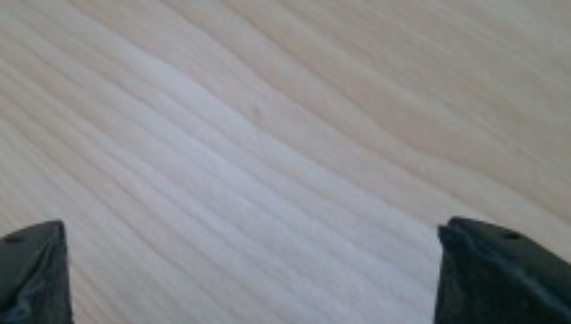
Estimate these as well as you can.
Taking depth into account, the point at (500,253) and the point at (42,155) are 111 millimetres apart.
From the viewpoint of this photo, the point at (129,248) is 130 millimetres away.
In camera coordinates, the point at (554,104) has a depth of 172 millimetres.
